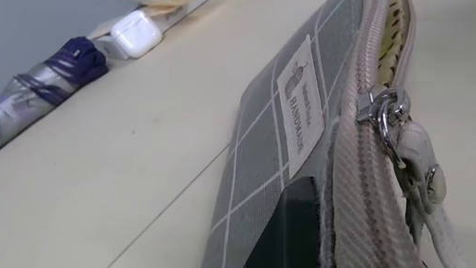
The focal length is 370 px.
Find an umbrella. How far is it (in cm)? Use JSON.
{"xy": [41, 100], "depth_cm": 43.4}
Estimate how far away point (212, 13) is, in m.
0.465
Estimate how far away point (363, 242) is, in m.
0.061
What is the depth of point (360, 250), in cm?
6.0
